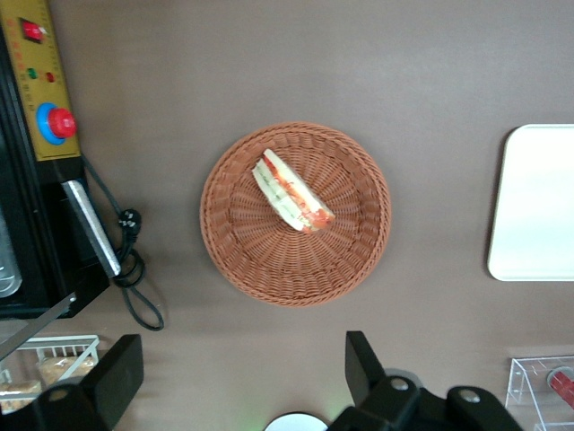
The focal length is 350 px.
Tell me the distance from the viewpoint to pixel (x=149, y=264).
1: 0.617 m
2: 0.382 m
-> 1
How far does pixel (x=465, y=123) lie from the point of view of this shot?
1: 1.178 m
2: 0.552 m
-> 2
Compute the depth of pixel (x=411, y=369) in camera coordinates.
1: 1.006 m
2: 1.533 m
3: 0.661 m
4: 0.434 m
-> 3
